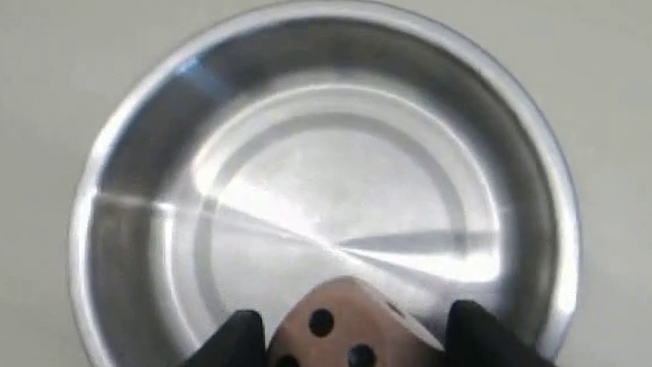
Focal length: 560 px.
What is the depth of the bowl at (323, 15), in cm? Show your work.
Actual span ≈ 18.9 cm
Edges: (73, 219), (564, 162)
Span in the image = √((564 − 73)² + (219 − 162)²) = 494 px
Depth = focal length × actual span / span in the image = 560 × 18.9 / 494 = 21.4 cm
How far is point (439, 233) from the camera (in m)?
0.234
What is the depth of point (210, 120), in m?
0.241
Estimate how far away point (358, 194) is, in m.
0.238
